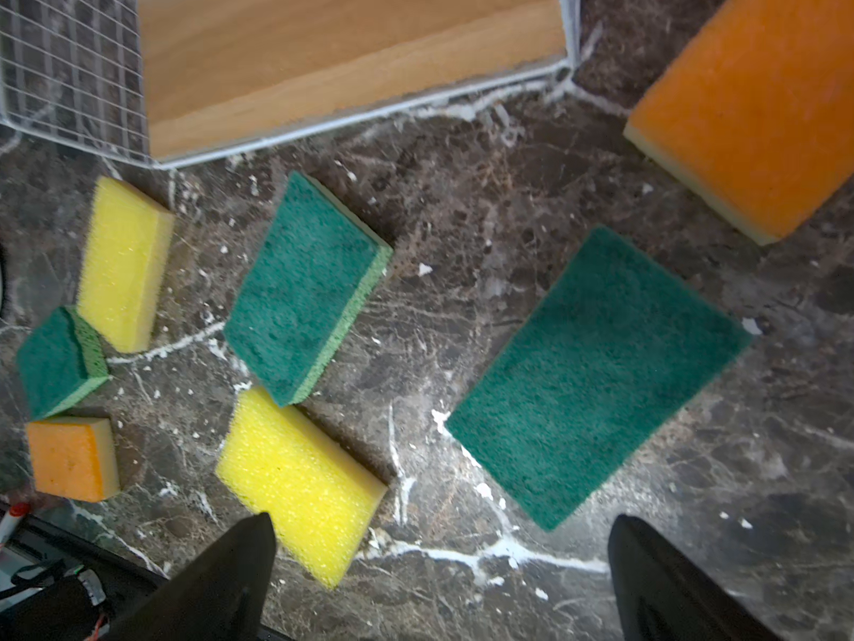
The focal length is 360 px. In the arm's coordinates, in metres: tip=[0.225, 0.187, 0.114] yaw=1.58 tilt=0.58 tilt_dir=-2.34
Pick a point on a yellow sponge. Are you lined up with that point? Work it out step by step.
Yellow sponge: pixel (301, 482)
Where the gripper would land: (508, 432)
Gap right in the image ≈ -0.129 m
Gap up in the image ≈ -0.047 m
Image right, in the arm's axes = (cos(yaw), sin(yaw)) = (cos(1.58), sin(1.58)) = (-0.009, 1.000)
Image up, in the arm's axes = (-sin(yaw), cos(yaw)) = (-1.000, -0.009)
Move = gap right * image right + gap up * image up = -0.129 * (-0.009, 1.000) + (-0.047) * (-1.000, -0.009) = (0.048, -0.129) m
Goal = tip + move = (0.225, 0.187) + (0.048, -0.129) = (0.273, 0.058) m
Length of the move = sqrt(0.048^2 + (-0.129)^2) = 0.138 m
Lined up (within 0.02 m)? 0.138 >= 0.02, so no
